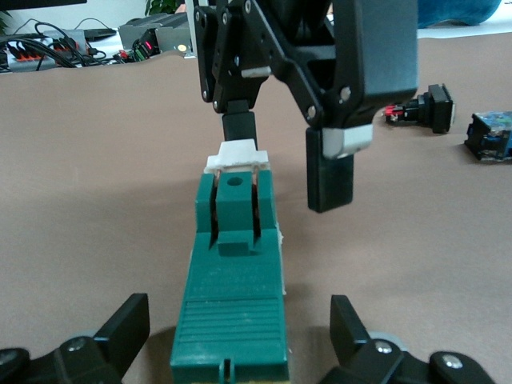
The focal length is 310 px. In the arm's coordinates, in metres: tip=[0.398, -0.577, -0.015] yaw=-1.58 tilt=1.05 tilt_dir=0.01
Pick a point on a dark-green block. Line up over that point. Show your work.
Dark-green block: at (233, 297)
Going straight down, the gripper lands at: (239, 312)
Offset right in the image: about 0.002 m
Offset up in the image: about -0.018 m, after correcting for the viewing angle (in raw pixels, the point is above the landing spot)
Image right, in the arm's axes = (cos(yaw), sin(yaw)) = (cos(-1.58), sin(-1.58)) = (-0.009, -1.000)
Image up, in the arm's axes = (-sin(yaw), cos(yaw)) = (1.000, -0.009)
Move = offset right * image right + offset up * image up = 0.002 * (-0.009, -1.000) + (-0.018) * (1.000, -0.009) = (-0.018, -0.002) m
New position = tip + move = (0.398, -0.577) + (-0.018, -0.002) = (0.380, -0.579) m
Distance to move = sqrt((-0.018)^2 + (-0.002)^2) = 0.018 m
Lined up before moving (within 0.02 m)? 0.018 < 0.02, so yes
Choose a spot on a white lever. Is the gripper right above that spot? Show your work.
White lever: at (238, 156)
Going straight down, the gripper lands at: (239, 312)
Offset right in the image: about 0.002 m
Offset up in the image: about 0.068 m
Image right, in the arm's axes = (cos(yaw), sin(yaw)) = (cos(-1.58), sin(-1.58)) = (-0.009, -1.000)
Image up, in the arm's axes = (-sin(yaw), cos(yaw)) = (1.000, -0.009)
Move = offset right * image right + offset up * image up = 0.002 * (-0.009, -1.000) + 0.068 * (1.000, -0.009) = (0.068, -0.003) m
New position = tip + move = (0.398, -0.577) + (0.068, -0.003) = (0.466, -0.580) m
Distance to move = sqrt(0.068^2 + (-0.003)^2) = 0.068 m
Lined up (within 0.02 m)? 0.068 >= 0.02, so no
